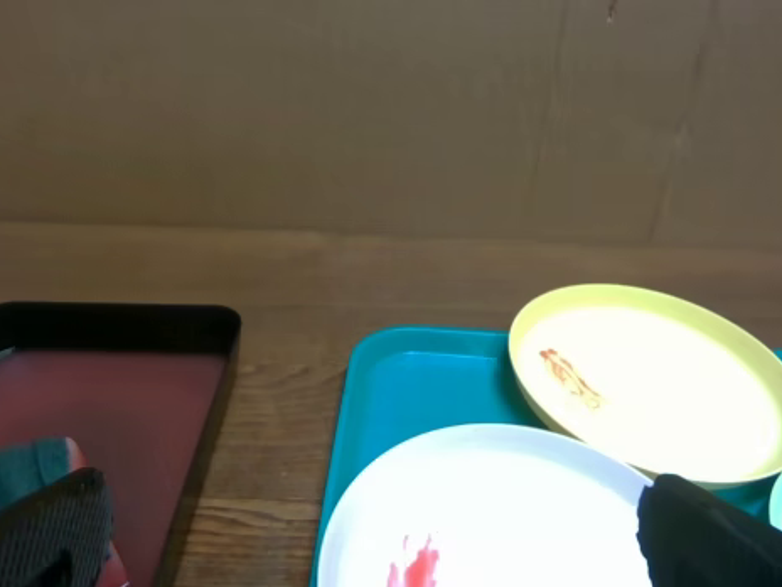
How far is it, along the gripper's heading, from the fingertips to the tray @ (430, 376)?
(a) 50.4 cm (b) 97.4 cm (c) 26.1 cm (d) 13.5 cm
c
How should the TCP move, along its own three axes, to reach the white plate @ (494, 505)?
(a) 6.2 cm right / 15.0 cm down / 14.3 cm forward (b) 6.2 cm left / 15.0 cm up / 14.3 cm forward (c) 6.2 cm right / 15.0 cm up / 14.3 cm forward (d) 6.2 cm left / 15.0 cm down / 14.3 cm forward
a
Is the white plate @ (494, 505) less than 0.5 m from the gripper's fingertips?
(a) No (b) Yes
b
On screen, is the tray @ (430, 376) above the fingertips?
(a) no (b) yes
b
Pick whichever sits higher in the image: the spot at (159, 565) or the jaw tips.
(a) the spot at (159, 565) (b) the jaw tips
b
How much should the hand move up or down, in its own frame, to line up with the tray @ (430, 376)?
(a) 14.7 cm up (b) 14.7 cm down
b
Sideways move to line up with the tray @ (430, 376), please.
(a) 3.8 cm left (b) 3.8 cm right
b
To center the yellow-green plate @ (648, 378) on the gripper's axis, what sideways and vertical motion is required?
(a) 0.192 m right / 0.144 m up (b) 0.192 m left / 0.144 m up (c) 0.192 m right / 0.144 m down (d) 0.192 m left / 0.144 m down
c
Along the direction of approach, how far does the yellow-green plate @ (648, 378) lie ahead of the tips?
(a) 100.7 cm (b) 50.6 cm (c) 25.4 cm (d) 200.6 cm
c
